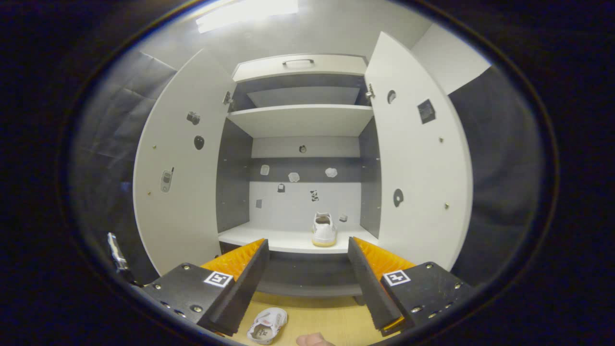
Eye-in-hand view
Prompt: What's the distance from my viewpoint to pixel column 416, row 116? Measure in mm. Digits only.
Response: 192

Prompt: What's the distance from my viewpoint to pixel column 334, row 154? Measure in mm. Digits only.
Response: 674

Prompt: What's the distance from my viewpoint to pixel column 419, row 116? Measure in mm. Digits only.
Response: 183

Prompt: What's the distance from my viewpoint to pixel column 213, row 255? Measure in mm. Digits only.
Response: 330

